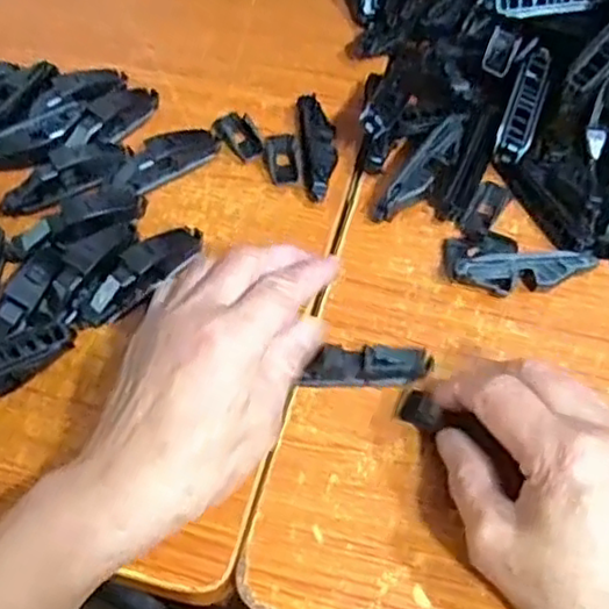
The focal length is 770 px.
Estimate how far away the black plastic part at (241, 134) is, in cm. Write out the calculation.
Opposite edges: (224, 114), (254, 158)
Real size ≈ 3.3 cm
Size in the image = √((254 - 224)² + (158 - 114)²) = 53 px
Distance from the camera = focal length × real size / size in the image = 770 × 3.3 / 53 = 47.9 cm
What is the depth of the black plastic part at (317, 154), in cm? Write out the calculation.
Opposite edges: (311, 94), (321, 201)
Real size ≈ 6.6 cm
Size in the image = √((321 - 311)² + (201 - 94)²) = 107 px
Distance from the camera = focal length × real size / size in the image = 770 × 6.6 / 107 = 47.5 cm
